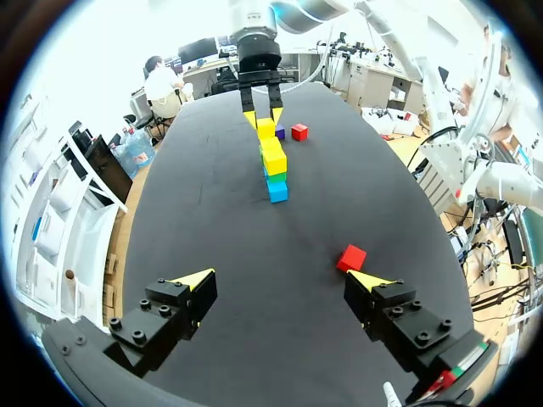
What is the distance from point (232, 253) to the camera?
0.887 ft

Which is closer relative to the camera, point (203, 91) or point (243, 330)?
point (243, 330)

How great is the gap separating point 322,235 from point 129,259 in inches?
15.11

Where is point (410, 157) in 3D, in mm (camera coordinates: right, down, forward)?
(1475, -572, 1571)

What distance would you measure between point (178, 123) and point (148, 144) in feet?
5.092

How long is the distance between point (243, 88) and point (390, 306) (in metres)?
0.357

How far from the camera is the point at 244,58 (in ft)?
0.654

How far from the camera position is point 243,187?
13.64 inches

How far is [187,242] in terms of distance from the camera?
0.928ft

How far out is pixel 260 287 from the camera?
23.9 cm

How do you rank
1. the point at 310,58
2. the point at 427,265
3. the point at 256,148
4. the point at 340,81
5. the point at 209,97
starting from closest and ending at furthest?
the point at 427,265, the point at 256,148, the point at 209,97, the point at 340,81, the point at 310,58

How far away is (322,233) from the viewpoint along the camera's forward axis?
0.285 metres

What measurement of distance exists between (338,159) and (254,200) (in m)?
0.213

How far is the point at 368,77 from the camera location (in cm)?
139.9

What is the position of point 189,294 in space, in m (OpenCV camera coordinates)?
(-0.048, 0.047, 0.079)

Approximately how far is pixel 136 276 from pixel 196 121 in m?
0.531

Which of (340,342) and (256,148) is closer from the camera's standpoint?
(340,342)

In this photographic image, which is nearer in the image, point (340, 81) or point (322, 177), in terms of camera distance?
point (322, 177)

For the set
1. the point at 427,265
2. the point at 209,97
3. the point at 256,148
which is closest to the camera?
the point at 427,265

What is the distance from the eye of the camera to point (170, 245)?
10.96 inches

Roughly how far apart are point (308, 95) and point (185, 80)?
2.667 m

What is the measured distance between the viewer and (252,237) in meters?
0.285

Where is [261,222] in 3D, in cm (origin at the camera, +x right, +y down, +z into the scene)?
(-3.0, 2.5, 30.1)
